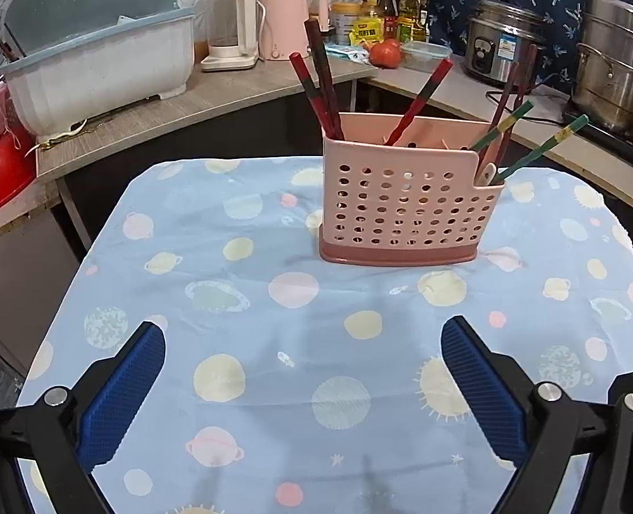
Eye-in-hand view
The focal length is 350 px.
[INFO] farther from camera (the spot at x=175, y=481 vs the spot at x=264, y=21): The spot at x=264, y=21
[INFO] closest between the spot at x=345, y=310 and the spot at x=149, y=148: The spot at x=345, y=310
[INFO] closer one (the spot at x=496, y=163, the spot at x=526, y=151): The spot at x=496, y=163
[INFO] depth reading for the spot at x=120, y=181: 22.4 inches
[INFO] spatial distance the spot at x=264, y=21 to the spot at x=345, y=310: 31.3 inches
